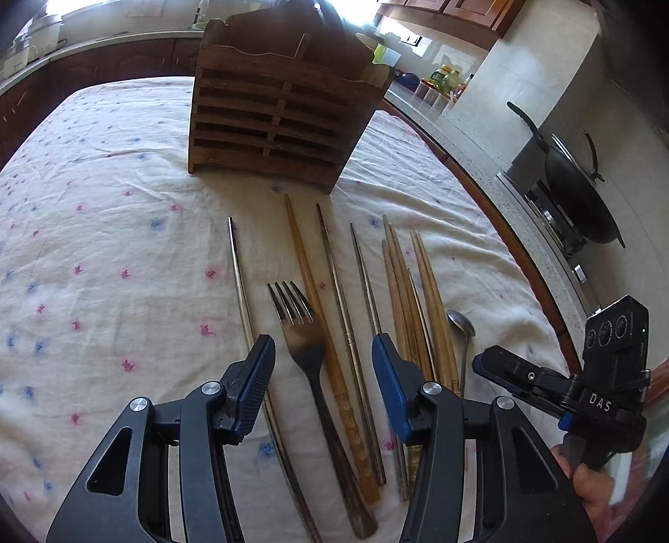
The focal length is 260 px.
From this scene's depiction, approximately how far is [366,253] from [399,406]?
6.13 inches

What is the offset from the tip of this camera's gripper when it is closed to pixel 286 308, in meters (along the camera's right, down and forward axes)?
(-0.021, -0.014, 0.025)

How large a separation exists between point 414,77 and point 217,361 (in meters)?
1.481

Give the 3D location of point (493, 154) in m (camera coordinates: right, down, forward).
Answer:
(0.564, -0.394, 0.645)

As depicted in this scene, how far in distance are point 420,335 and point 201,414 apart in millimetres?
163

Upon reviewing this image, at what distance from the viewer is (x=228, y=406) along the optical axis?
0.233ft

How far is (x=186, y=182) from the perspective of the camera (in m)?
0.186

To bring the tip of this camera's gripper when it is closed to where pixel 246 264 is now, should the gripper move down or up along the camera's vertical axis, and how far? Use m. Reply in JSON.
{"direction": "up", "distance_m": 0.041}

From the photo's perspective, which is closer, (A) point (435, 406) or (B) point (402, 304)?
(A) point (435, 406)

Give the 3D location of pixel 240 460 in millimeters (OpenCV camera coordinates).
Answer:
(-40, 91, 98)

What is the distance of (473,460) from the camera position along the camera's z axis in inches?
5.27

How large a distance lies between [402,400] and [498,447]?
3.6 centimetres

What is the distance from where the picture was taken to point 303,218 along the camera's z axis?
21.2 centimetres

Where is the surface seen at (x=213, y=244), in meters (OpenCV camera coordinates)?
(-0.073, -0.020, 0.163)

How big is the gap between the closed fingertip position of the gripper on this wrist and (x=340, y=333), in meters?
0.034

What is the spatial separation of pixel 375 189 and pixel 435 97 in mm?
938

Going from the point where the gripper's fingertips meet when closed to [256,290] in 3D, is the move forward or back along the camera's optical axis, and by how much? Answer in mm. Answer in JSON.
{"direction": "forward", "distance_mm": 27}

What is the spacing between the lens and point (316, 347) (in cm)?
14.1

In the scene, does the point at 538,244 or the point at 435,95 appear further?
the point at 435,95

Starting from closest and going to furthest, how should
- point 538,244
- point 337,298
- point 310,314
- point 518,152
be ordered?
point 310,314, point 337,298, point 538,244, point 518,152

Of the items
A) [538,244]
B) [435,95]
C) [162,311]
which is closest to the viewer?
[162,311]

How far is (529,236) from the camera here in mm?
348

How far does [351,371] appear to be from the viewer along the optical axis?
0.490 ft

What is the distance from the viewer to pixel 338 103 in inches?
6.72

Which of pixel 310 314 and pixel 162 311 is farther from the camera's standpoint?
pixel 310 314

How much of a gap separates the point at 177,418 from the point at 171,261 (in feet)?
0.358

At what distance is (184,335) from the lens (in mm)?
124
